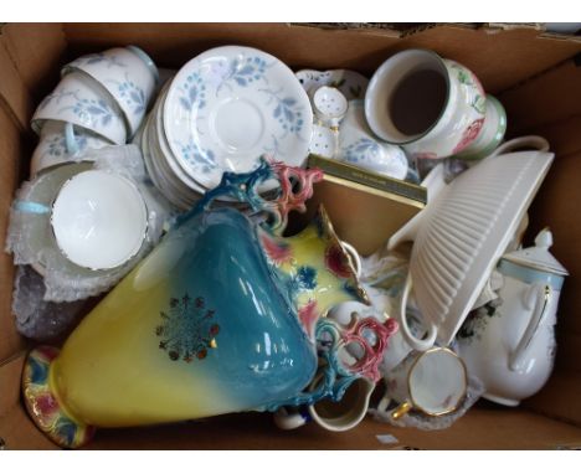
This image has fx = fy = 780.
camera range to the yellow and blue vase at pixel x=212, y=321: 0.628 m
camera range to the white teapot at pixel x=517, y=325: 0.795 m
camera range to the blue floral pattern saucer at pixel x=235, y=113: 0.800 m
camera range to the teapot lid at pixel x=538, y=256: 0.801 m
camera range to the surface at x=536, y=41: 0.818 m
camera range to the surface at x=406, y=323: 0.808 m
